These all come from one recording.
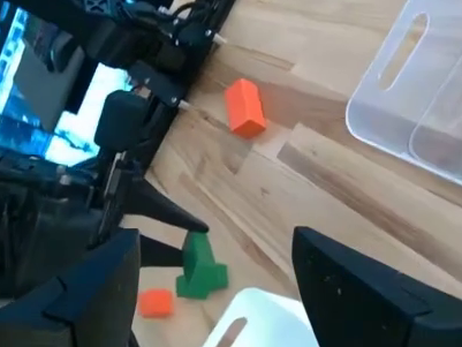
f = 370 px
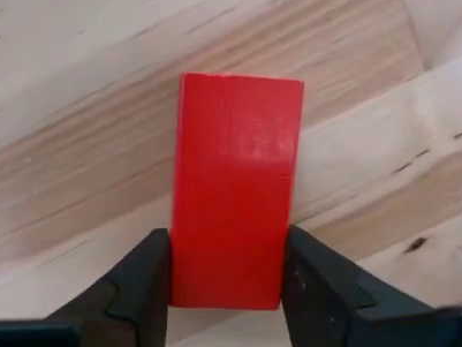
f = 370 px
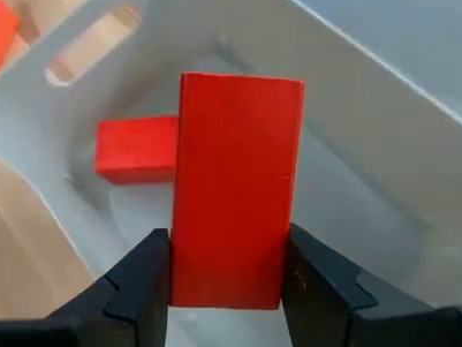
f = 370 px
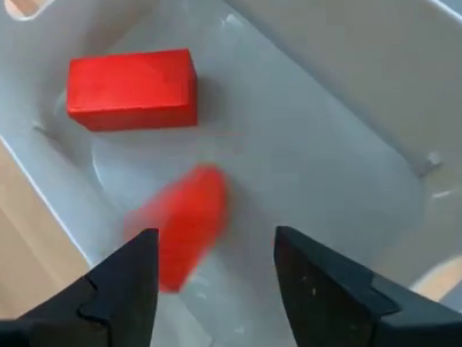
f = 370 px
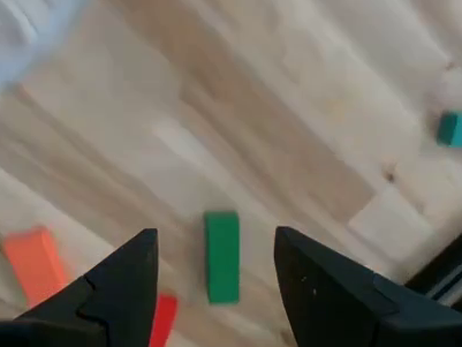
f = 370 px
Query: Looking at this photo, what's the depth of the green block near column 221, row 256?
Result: Roughly 28.9 cm from the viewpoint.
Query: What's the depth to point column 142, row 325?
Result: About 8.1 cm from the camera.
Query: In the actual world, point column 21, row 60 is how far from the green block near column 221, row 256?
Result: ~19.7 cm
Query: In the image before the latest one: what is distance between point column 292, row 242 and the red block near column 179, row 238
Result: 8.0 cm
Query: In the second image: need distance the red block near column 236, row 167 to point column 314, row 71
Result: Best guess: 4.2 cm.
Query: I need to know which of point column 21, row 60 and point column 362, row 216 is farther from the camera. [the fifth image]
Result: Probably point column 362, row 216.
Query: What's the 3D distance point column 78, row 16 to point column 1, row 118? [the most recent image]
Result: That's roughly 8.5 cm.
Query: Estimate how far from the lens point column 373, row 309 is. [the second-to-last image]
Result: Looks like 6.4 cm.
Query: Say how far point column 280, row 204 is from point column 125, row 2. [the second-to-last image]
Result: About 13.5 cm, straight-line.
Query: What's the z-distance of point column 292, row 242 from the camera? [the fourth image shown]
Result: 9.5 cm or so.
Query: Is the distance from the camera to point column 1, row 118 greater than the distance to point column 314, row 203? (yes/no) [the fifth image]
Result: no
